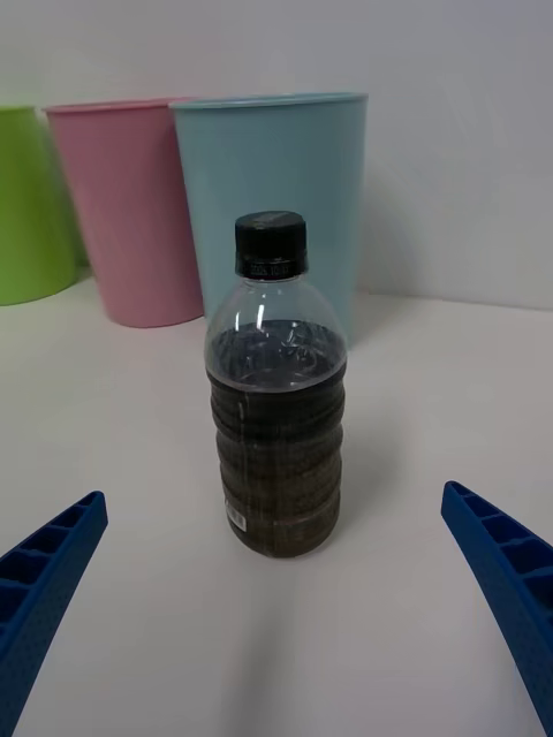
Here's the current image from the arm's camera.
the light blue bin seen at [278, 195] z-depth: 0.34 metres.
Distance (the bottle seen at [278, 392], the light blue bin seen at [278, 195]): 0.20 metres.
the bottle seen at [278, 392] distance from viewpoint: 0.20 metres.
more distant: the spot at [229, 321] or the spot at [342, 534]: The spot at [342, 534].
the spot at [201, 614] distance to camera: 0.23 metres.
